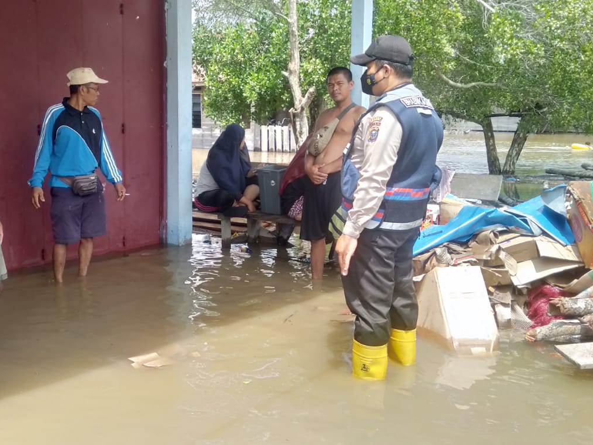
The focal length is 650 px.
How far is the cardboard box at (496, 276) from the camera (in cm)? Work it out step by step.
Opposite edges: (482, 275), (510, 275)
Physical size ≈ 21.7 cm
Size in the image = 510 − 482 = 28 px
Distance from the camera = focal length × physical size / size in the image = 650 × 21.7 / 28 = 503.8 cm
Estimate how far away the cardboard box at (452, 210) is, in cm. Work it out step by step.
Opposite edges: (436, 223), (464, 200)
Physical size ≈ 35.4 cm
Size in the image = √((464 − 436)² + (223 − 200)²) = 36 px
Distance from the camera = focal length × physical size / size in the image = 650 × 35.4 / 36 = 639.2 cm
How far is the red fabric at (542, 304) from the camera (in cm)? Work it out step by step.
Opposite edges: (544, 283), (544, 325)
Physical size ≈ 32.0 cm
Size in the image = 325 − 283 = 42 px
Distance from the camera = focal length × physical size / size in the image = 650 × 32.0 / 42 = 495.2 cm
